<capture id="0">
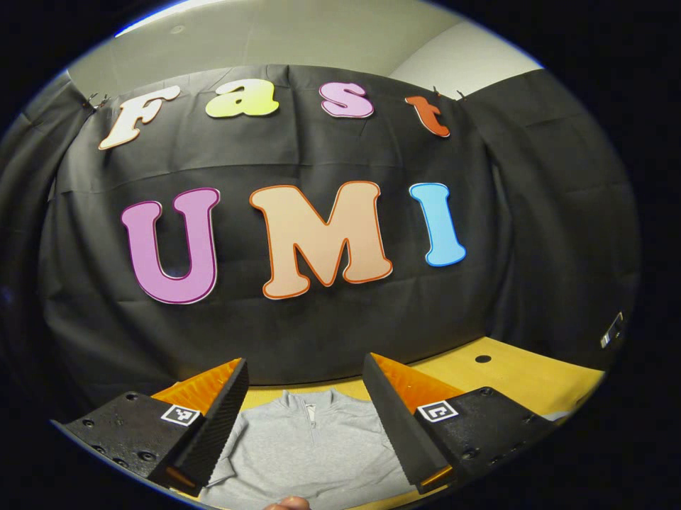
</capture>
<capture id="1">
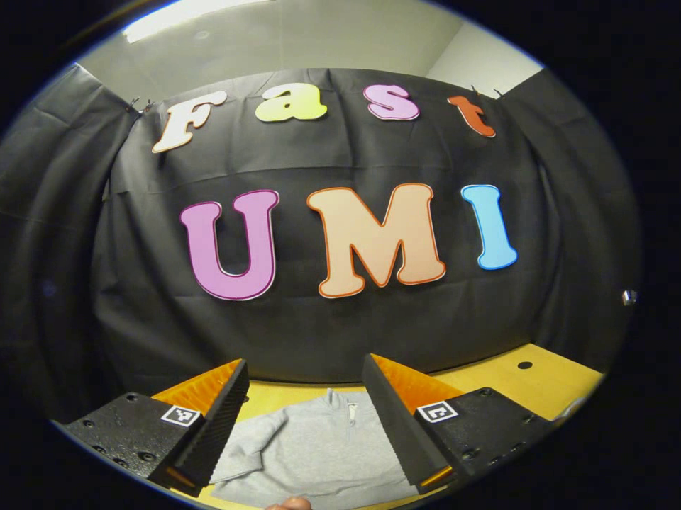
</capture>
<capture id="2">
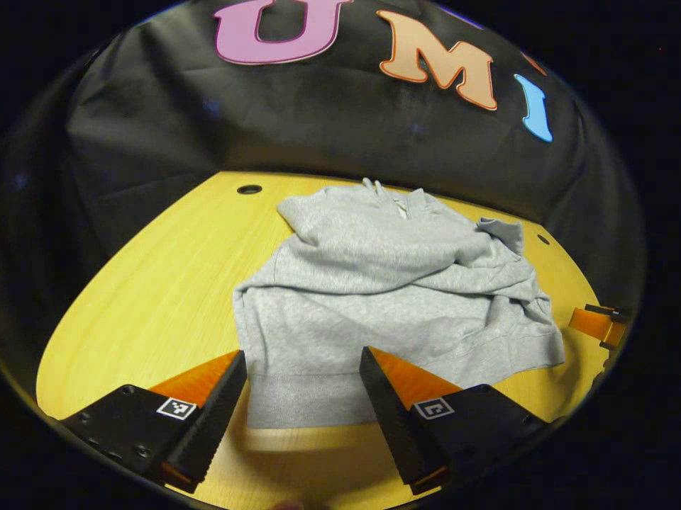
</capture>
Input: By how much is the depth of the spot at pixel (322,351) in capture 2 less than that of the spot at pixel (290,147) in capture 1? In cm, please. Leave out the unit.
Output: 39.9
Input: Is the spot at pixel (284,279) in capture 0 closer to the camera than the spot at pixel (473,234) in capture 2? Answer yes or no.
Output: no
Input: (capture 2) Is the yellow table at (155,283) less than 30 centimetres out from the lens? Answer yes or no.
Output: yes
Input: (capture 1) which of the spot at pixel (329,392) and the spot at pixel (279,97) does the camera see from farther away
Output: spot at pixel (279,97)
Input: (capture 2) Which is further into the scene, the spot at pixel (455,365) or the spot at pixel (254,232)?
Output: spot at pixel (254,232)
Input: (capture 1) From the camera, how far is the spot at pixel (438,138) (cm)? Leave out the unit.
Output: 61.5
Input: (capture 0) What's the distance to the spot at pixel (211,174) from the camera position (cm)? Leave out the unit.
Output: 47.1
